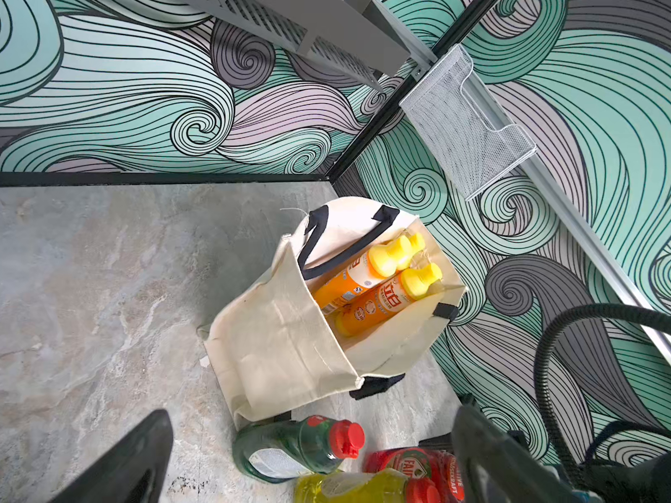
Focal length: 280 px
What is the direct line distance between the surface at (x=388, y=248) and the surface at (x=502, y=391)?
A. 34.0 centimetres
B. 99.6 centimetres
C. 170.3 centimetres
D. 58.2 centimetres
D
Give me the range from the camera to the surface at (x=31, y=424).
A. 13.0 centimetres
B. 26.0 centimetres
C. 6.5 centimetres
B
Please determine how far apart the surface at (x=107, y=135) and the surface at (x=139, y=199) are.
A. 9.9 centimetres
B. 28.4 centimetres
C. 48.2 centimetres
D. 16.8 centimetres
A
